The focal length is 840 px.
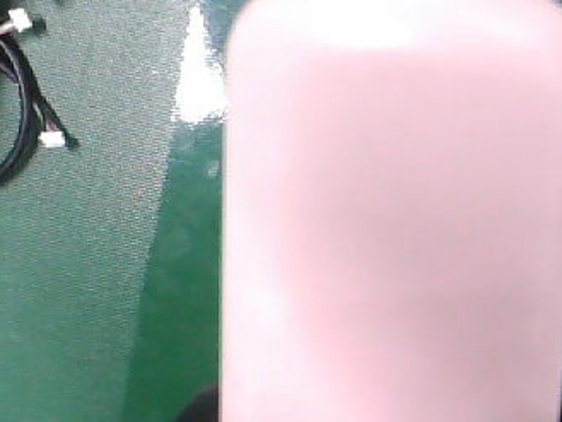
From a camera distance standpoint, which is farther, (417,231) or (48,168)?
(48,168)

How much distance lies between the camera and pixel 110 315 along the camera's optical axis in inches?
11.50

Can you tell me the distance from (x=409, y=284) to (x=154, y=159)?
0.668 feet

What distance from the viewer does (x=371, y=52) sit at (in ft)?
0.27

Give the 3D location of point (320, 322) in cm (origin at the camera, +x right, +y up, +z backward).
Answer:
(0.4, -1.2, -9.2)

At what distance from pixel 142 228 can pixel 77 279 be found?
0.094 feet

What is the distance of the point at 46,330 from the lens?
11.68 inches

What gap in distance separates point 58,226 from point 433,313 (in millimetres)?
221

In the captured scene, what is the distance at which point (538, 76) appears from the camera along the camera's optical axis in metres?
0.08

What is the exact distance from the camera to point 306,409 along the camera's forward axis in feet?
0.31

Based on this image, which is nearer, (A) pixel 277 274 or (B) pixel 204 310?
(A) pixel 277 274

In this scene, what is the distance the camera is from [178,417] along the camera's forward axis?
0.345 ft

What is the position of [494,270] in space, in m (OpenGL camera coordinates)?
(0.023, -0.006, -0.089)

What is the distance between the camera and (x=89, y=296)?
0.29 metres

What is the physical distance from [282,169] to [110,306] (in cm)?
21.3

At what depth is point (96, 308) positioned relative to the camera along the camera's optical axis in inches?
11.52

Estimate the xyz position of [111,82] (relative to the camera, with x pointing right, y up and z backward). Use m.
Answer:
(-0.054, 0.041, -0.284)

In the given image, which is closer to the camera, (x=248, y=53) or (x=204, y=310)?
(x=248, y=53)

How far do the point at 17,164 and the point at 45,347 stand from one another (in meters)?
0.06

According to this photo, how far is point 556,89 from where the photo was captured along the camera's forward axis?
8.5 centimetres
